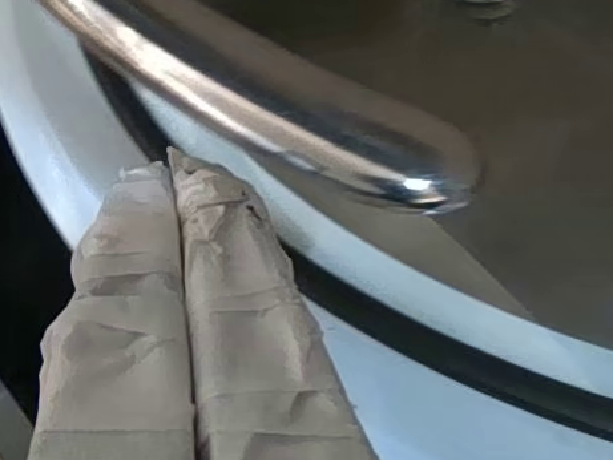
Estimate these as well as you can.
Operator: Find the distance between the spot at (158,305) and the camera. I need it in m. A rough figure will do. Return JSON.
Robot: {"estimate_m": 0.09}
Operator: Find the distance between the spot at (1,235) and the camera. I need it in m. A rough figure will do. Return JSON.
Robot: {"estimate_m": 0.28}
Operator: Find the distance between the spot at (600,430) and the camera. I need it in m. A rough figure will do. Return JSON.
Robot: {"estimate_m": 0.12}
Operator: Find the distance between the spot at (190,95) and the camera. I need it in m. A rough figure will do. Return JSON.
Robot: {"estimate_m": 0.10}
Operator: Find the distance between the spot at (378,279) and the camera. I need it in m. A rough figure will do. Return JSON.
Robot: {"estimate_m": 0.14}
